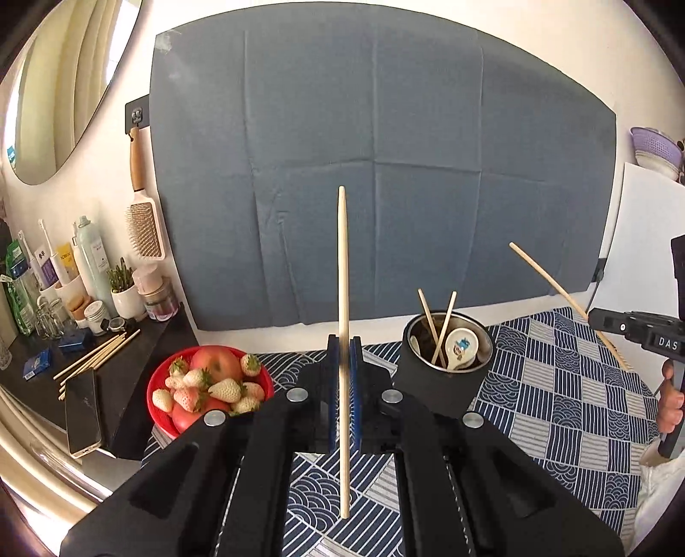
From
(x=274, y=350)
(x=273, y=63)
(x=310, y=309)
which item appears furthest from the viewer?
(x=310, y=309)

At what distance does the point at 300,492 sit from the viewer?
24.1 centimetres

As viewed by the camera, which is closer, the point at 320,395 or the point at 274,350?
the point at 320,395

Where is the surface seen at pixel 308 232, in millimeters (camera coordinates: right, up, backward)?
(-56, 78, -440)

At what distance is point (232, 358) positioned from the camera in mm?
333

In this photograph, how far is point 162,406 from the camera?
0.24 m

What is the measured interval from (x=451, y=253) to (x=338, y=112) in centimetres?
33.4

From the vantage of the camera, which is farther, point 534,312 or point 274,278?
point 534,312

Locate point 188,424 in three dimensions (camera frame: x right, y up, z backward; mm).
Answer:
(-180, -171, -235)

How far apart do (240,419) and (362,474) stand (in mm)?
288

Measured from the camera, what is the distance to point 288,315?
20.42 inches

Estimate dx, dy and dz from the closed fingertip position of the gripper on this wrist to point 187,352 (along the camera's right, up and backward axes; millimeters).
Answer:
(-239, -79, -216)

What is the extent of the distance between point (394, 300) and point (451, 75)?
0.45 metres

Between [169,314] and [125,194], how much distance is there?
25.0 cm

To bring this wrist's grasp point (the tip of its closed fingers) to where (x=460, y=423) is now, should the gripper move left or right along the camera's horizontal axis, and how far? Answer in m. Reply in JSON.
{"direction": "right", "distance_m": 0.035}

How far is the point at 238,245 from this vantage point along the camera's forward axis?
1.436 ft

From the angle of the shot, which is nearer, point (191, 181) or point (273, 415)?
point (273, 415)

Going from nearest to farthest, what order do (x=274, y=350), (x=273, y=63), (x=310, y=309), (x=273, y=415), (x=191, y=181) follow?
(x=273, y=415)
(x=273, y=63)
(x=191, y=181)
(x=274, y=350)
(x=310, y=309)

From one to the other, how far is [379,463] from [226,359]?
248 millimetres

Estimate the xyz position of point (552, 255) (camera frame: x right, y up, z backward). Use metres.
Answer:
(0.549, 0.062, -0.524)

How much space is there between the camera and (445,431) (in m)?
0.07

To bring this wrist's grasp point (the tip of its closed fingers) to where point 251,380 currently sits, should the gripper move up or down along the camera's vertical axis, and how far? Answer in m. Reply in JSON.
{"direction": "down", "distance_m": 0.110}

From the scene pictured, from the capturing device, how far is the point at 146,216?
36.2cm

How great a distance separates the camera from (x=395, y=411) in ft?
0.23

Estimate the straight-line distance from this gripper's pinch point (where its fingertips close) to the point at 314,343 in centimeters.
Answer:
37.1

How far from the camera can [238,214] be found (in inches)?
16.22

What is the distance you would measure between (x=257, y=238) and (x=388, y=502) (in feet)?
1.46
